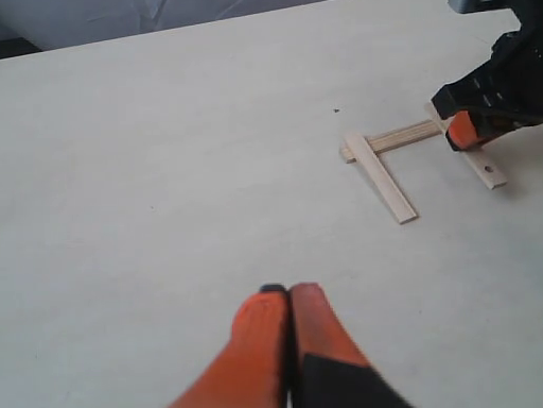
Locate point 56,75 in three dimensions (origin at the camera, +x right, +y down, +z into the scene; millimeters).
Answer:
(-246, -147, 605)

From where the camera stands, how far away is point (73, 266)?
460 mm

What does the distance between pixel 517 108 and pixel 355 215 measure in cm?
16.4

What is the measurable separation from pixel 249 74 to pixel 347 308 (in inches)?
12.09

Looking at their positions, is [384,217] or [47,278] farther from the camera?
[384,217]

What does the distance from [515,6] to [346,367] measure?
0.39 m

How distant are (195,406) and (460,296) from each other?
16.13 inches

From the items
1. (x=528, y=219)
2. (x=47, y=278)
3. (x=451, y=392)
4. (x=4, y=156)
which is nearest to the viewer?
(x=451, y=392)

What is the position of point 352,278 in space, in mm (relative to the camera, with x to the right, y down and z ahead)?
(70, 64, 452)

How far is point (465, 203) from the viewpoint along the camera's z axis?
49.7cm

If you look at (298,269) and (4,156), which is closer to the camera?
(298,269)

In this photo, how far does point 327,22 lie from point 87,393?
1.662ft

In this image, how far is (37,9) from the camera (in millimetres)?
759

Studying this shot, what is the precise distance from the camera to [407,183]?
512mm

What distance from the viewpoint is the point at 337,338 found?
93mm

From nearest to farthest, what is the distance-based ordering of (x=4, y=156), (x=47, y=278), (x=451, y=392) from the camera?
1. (x=451, y=392)
2. (x=47, y=278)
3. (x=4, y=156)

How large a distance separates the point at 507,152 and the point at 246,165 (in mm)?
270

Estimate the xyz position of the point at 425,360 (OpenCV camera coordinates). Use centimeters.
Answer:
(12.0, 12.1, 41.1)

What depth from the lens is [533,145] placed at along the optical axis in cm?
54.2

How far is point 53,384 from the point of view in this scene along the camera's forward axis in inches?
15.86

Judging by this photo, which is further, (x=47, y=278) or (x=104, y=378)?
(x=47, y=278)

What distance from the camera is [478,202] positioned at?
1.634 feet

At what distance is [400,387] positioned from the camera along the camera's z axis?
40.0 centimetres
